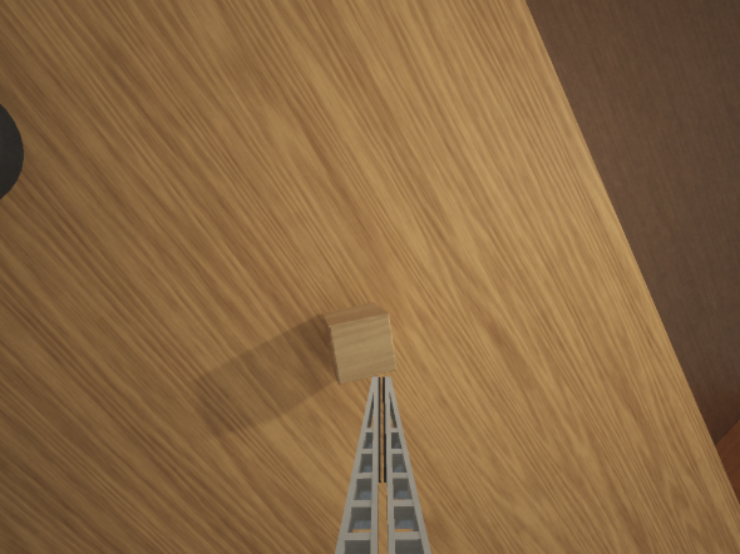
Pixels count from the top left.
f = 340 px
Query: Please report the distance between the lens and the cube located at column 359, row 342. A rough figure will do.
Result: 25cm
Query: Along the viewing direction, how far away is the spot at pixel column 45, row 534? A rough figure will do.
Result: 26cm
Query: Which one is deeper in the image, the spot at pixel column 553, row 246 or the spot at pixel column 287, row 99?
Result: The spot at pixel column 553, row 246
Query: Could you work out the distance between the cube located at column 359, row 342 and the spot at pixel column 15, row 235? A rough figure will do.
Result: 24cm
Query: Give the depth of the spot at pixel column 226, row 332 relative to the camera. A rough figure will do.
Result: 27cm
Query: Compare the spot at pixel column 198, row 181 with the spot at pixel column 320, row 371: which one is closer to the camera?
Result: The spot at pixel column 198, row 181
Query: I want to know how far the spot at pixel column 15, row 235 is from the camera. A rough figure will do.
Result: 23cm
